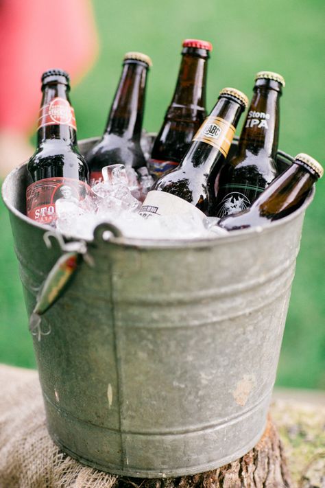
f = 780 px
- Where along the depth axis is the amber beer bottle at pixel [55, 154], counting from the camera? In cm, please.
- 82 cm
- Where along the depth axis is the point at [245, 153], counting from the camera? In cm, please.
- 85 cm
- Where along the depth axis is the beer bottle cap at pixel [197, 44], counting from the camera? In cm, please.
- 87 cm
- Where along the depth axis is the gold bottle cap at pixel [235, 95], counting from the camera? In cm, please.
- 81 cm
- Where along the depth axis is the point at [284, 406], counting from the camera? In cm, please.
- 97 cm
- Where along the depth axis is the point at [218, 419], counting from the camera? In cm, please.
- 75 cm
